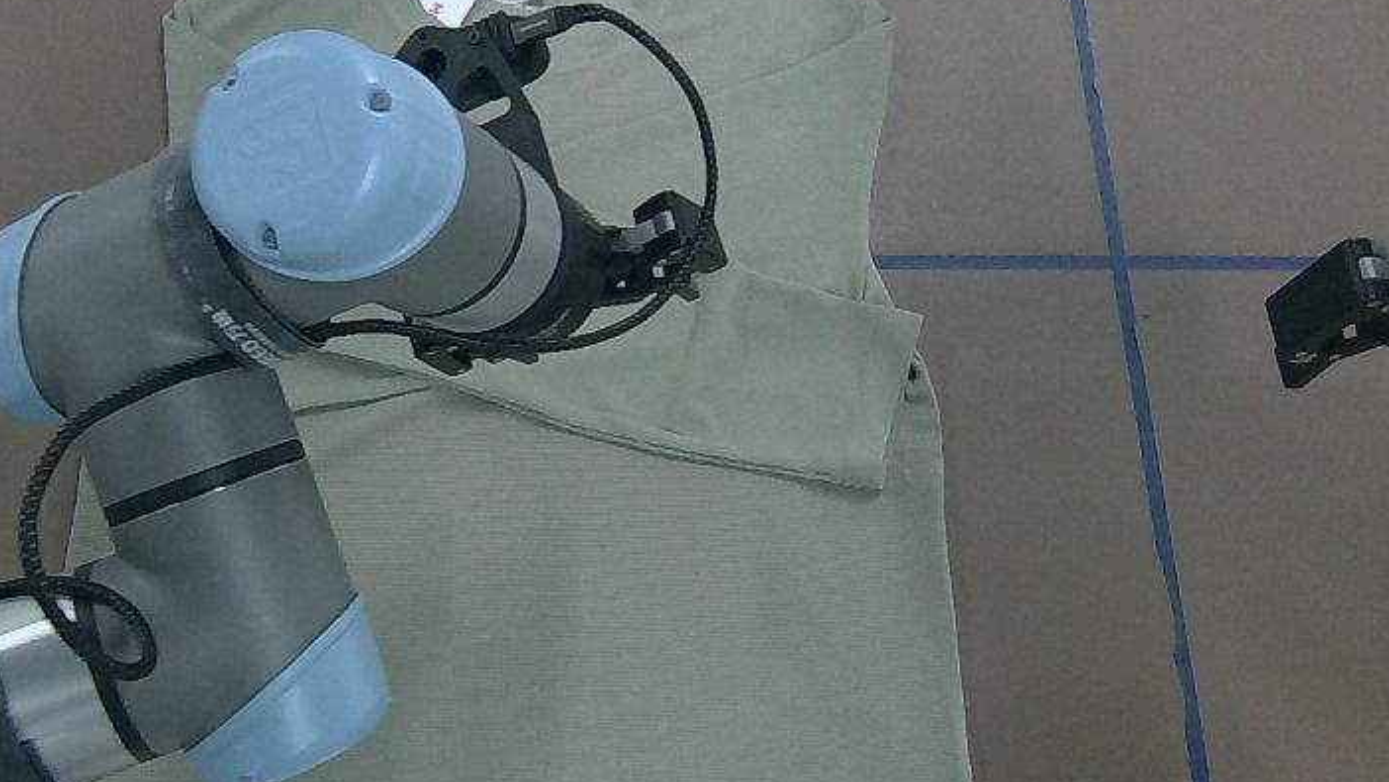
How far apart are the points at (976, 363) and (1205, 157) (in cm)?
22.8
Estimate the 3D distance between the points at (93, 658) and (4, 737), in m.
0.039
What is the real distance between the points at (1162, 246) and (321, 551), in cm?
65.1
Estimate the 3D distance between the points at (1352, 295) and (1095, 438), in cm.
31.9
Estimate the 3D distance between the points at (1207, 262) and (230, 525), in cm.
70.4
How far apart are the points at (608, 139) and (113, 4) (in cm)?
36.3
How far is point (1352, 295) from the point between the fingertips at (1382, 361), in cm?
11.7
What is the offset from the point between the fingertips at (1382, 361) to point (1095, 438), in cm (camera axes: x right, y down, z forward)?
-4.4, 3.7, 22.0
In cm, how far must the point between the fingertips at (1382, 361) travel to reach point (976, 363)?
26.5
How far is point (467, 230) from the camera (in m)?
0.474
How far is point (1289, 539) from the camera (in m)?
0.835
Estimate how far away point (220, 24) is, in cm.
95.2
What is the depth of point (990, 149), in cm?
93.4
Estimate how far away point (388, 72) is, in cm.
42.9
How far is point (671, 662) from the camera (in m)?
0.803
